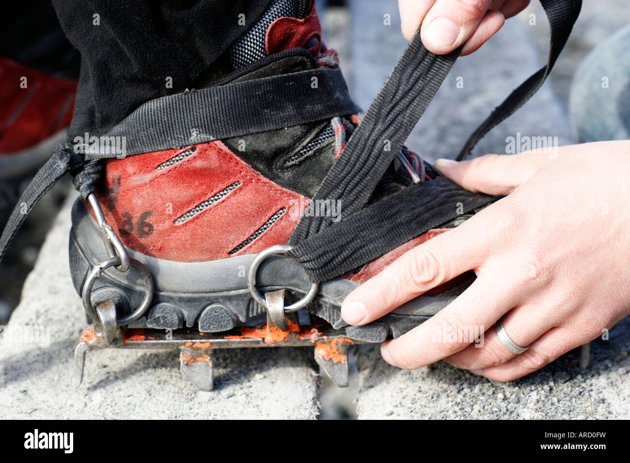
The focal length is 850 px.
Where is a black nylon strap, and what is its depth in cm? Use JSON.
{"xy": [233, 111], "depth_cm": 48.1}
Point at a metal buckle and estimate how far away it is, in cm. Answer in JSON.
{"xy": [109, 236], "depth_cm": 48.6}
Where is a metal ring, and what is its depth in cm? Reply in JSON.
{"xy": [253, 279], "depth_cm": 49.4}
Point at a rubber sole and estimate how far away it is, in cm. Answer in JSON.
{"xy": [227, 289], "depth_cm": 50.5}
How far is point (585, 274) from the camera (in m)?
0.484
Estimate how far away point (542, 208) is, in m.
0.487
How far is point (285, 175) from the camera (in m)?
0.498
